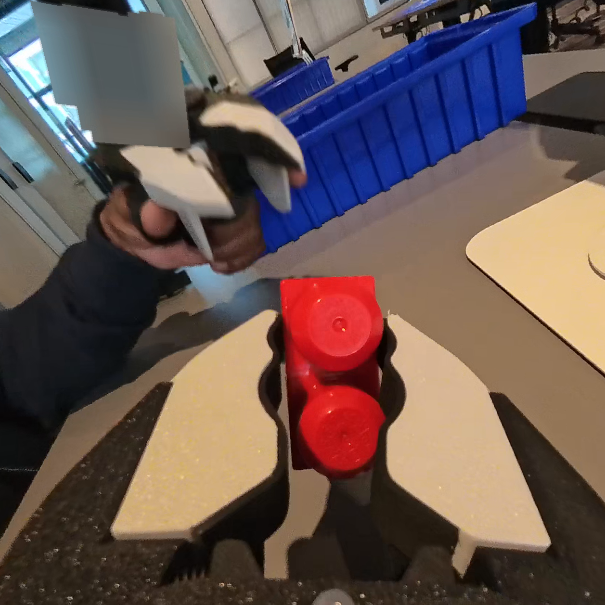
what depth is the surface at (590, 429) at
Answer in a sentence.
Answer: The distance from the camera to the surface at (590, 429) is 6.0 in.
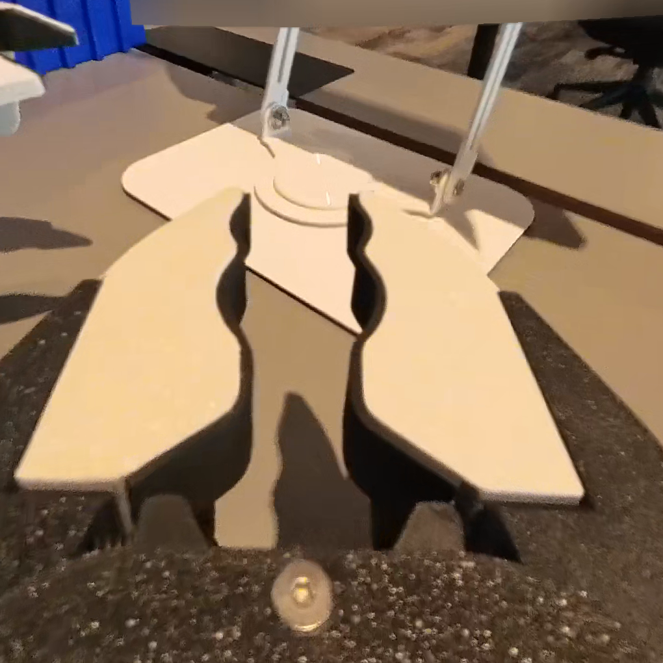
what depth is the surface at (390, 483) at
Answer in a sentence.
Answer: The distance from the camera to the surface at (390, 483) is 3.1 in.
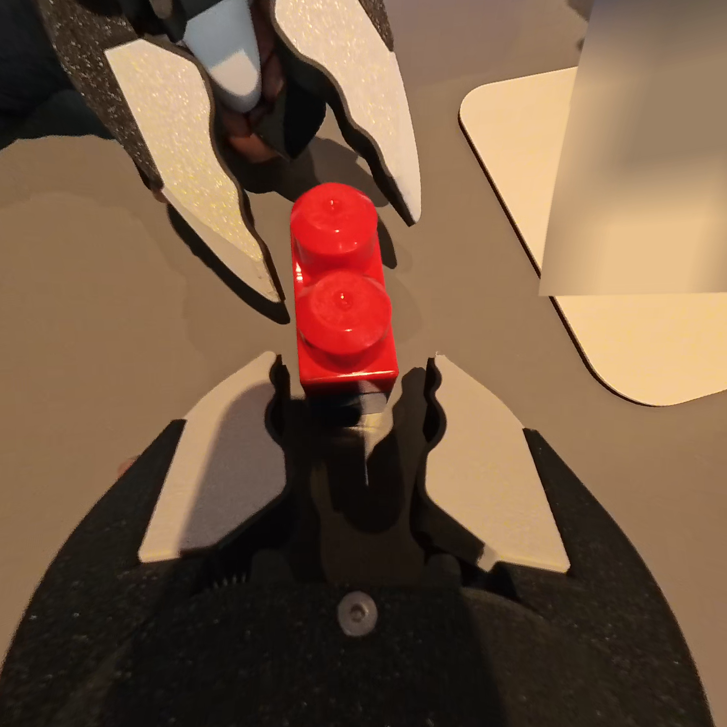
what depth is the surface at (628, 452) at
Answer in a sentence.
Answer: The distance from the camera to the surface at (628, 452) is 6.1 in.
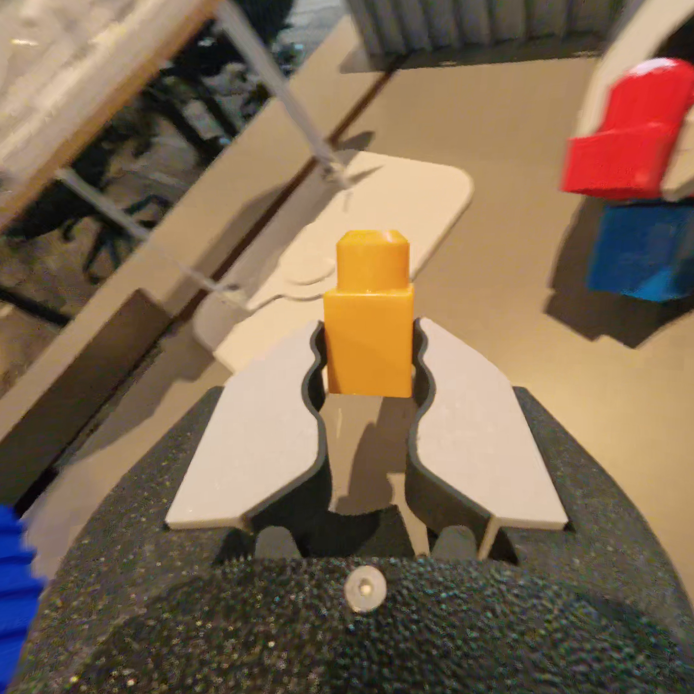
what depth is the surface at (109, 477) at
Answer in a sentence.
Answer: The distance from the camera to the surface at (109, 477) is 11.2 in.
